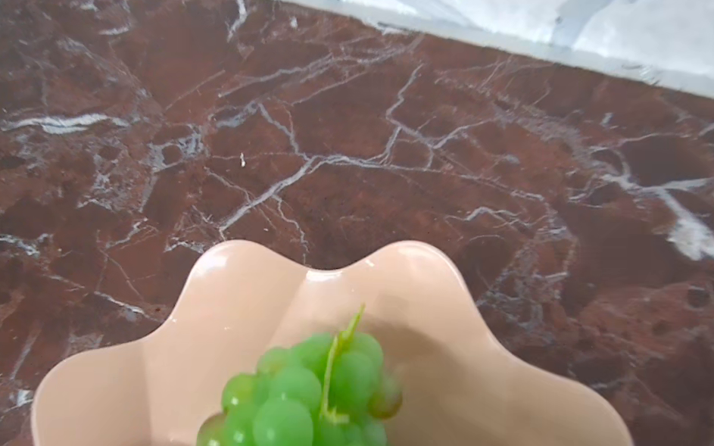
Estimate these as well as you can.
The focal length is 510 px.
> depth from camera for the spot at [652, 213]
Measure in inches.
12.0
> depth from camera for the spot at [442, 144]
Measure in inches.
13.9
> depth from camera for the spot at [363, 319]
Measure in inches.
9.6
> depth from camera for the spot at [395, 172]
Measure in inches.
13.6
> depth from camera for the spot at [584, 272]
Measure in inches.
11.3
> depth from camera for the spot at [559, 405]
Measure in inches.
7.6
